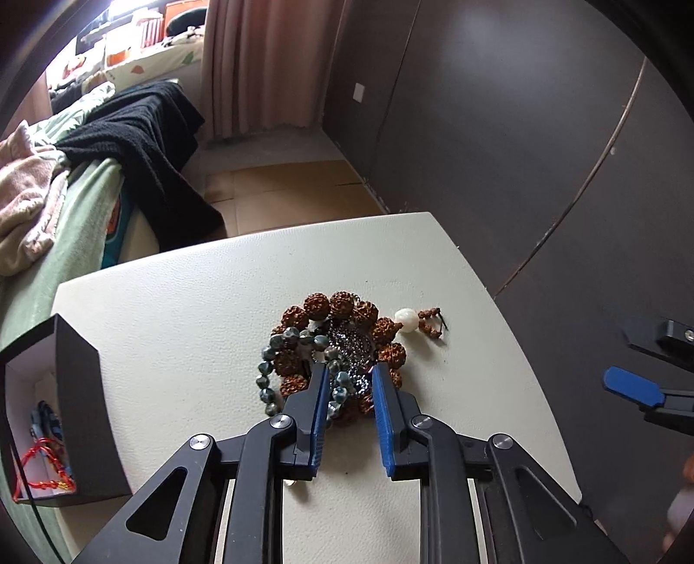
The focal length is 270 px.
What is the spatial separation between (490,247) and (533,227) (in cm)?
13.8

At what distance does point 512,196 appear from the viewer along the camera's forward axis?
48.5 centimetres

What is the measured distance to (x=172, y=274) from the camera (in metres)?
0.19

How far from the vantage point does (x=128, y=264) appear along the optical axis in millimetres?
186

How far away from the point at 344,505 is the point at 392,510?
3.1 centimetres

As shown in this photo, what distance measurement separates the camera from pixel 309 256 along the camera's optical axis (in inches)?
8.89

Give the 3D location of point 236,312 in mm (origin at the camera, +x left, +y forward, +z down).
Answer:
(83, 185, 8)

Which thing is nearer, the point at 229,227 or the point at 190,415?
the point at 190,415

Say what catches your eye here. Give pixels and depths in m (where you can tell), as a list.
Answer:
- black box (65,391)
- red cord bracelet (39,469)
- grey-green bead strand (269,369)
- dark sparkly chain (351,347)
- cream table (182,304): 0.179 m
- brown seed-bead bracelet (343,306)

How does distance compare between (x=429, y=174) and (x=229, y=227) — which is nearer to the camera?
(x=429, y=174)

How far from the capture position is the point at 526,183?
1.436ft

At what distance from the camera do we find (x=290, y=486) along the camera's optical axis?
12.9 centimetres

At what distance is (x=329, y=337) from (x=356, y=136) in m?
1.17

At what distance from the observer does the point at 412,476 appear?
2.56 inches

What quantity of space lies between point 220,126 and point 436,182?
114.1 centimetres

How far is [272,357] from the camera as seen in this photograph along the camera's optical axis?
0.519 feet

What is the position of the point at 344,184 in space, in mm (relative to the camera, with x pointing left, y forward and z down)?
(19, 1067, -500)

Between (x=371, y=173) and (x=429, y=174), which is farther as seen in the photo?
(x=371, y=173)
